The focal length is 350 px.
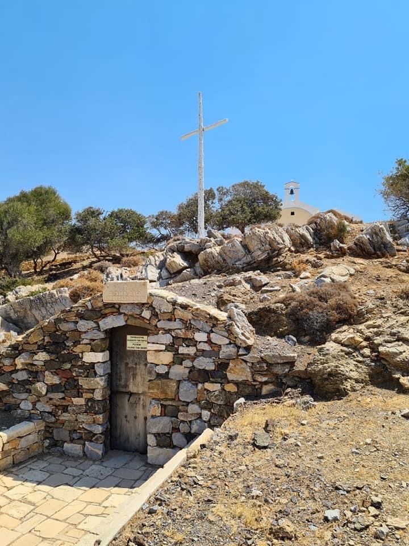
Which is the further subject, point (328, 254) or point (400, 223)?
point (400, 223)

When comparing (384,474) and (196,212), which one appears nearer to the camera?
(384,474)

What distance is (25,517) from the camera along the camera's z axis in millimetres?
5539

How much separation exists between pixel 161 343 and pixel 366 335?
4063mm

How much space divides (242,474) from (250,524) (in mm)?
857

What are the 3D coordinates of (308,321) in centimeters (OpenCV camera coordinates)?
(228, 105, 777)

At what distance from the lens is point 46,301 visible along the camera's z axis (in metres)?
13.7

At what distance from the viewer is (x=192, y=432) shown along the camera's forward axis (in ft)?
23.4

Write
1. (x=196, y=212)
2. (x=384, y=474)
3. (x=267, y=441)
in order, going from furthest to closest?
(x=196, y=212) → (x=267, y=441) → (x=384, y=474)

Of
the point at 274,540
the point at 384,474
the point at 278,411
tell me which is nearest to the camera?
the point at 274,540

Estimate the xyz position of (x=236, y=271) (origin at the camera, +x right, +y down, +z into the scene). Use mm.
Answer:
(1331, -84, 14922)

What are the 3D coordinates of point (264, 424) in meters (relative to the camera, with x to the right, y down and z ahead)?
(0.94, 2.37, 5.57)

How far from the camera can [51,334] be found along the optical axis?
26.1ft

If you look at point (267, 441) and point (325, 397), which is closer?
point (267, 441)

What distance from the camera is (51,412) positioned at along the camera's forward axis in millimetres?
7961

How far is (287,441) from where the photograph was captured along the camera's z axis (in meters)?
4.88

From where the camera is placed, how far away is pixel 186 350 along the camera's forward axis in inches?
283

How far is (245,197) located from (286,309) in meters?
23.5

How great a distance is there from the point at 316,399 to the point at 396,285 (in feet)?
17.1

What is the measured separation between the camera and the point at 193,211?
2920cm

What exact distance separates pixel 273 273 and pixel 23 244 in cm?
1532

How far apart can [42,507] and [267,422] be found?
3.99 meters

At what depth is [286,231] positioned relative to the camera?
16328mm
